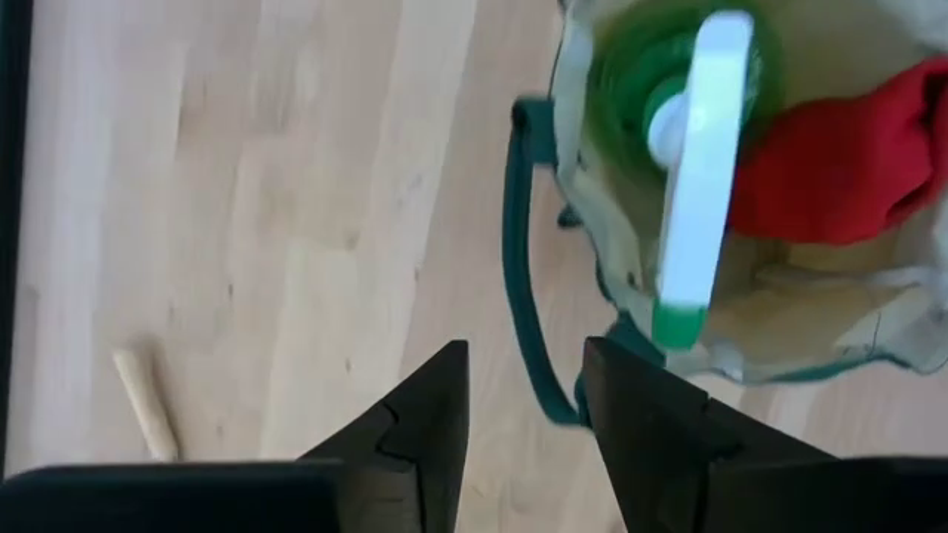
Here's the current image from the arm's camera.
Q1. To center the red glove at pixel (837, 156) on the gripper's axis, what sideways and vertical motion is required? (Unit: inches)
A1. right 4.9 in; up 1.4 in

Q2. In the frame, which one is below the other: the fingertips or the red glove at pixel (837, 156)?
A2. the fingertips

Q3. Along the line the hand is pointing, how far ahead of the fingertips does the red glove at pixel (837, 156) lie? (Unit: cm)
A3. 8.8 cm

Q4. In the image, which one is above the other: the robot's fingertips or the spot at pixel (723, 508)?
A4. the robot's fingertips

